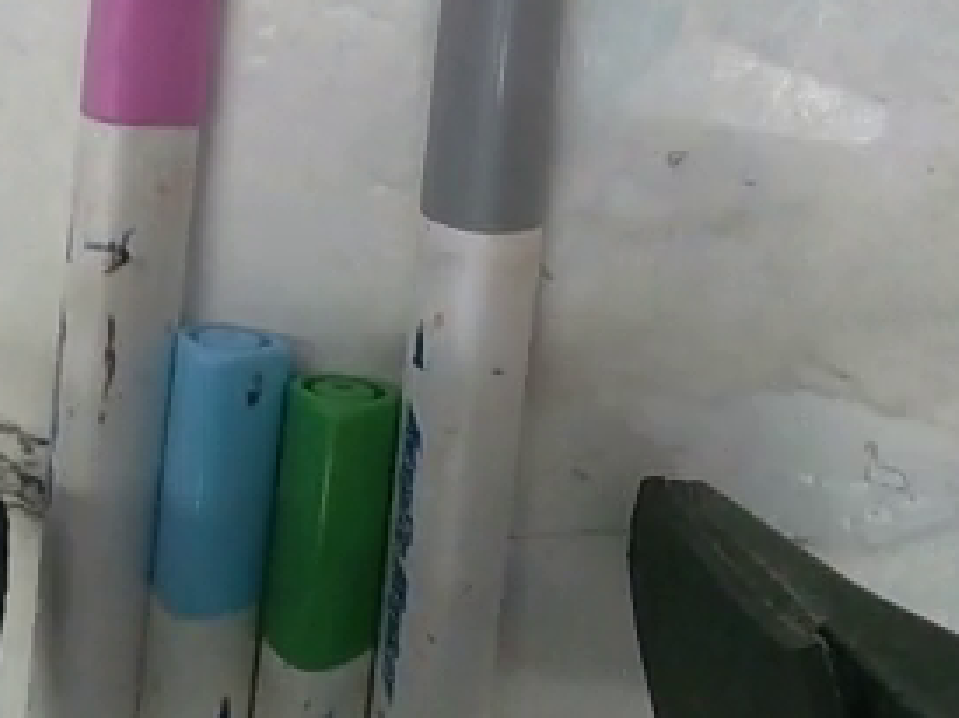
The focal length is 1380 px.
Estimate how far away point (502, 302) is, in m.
0.14
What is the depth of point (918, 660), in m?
0.09
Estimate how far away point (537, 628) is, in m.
0.16
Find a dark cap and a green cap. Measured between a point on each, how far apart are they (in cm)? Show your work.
Dark cap: pixel (488, 159), depth ≈ 13.6 cm
Green cap: pixel (341, 429), depth ≈ 14.5 cm
Gap in the image plane ≈ 3.1 cm
Depth gap = 14.5 - 13.6 = 0.9 cm
Total distance = sqrt(gap in the image plane^2 + depth gap^2) = sqrt(3.1^2 + 0.9^2) = 3.2 cm
